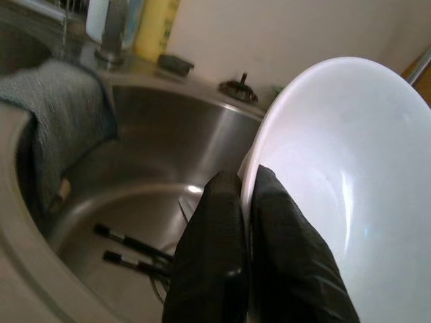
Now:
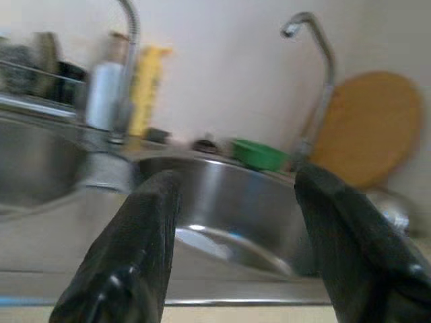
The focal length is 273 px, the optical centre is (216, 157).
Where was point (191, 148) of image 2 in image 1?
[217, 89]
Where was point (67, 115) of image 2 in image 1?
[62, 18]
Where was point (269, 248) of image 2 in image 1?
hidden
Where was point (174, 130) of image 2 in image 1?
[200, 64]
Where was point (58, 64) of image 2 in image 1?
out of view
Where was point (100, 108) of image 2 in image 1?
[102, 13]
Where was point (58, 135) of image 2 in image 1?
[38, 39]
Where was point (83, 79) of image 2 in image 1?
out of view
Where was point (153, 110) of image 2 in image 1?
[177, 30]
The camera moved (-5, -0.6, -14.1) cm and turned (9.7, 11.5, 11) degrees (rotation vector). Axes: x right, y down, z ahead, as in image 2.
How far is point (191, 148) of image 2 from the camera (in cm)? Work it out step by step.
Match in image 1: (217, 89)
Lens distortion: small
Corrected for the turn = (217, 89) rotated by (-9.7, -11.5, -11) degrees = (154, 142)
Parallax in x = 154 − 191 = -37 px
Pixels from centre = 154 − 216 = -62 px
Depth = (focal length × move right − pixels from centre × move ahead) ÷ parallax = (273 × (-5) − (-62) × (-14.1)) ÷ (-37) = (-1365 − 874.2) ÷ (-37) = -2239.2 ÷ (-37) = 60.5 cm
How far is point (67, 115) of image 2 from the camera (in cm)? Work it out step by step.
Match in image 1: (62, 18)
Lens distortion: small
Corrected for the turn = (62, 18) rotated by (-9.7, -11.5, -11) degrees = (-30, 95)
Parallax in x = -30 − 67 = -97 px
Pixels from centre = -30 − 216 = -246 px
Depth = (focal length × move right − pixels from centre × move ahead) ÷ parallax = (273 × (-5) − (-246) × (-14.1)) ÷ (-97) = (-1365 − 3468.6) ÷ (-97) = -4833.6 ÷ (-97) = 49.8 cm
